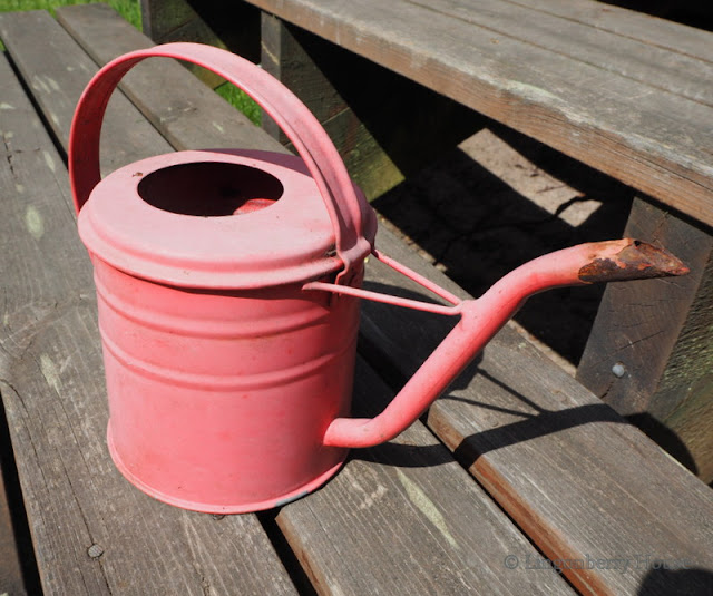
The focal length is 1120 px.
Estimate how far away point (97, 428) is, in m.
0.758
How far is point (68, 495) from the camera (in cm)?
70.1
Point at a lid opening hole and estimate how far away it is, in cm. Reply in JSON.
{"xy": [211, 189], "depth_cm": 77.2}
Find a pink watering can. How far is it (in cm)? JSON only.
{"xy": [261, 302], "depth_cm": 62.0}
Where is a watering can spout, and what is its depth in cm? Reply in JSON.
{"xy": [495, 319], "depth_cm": 61.9}
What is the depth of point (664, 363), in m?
0.771
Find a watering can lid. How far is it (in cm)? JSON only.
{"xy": [217, 238], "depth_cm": 61.7}
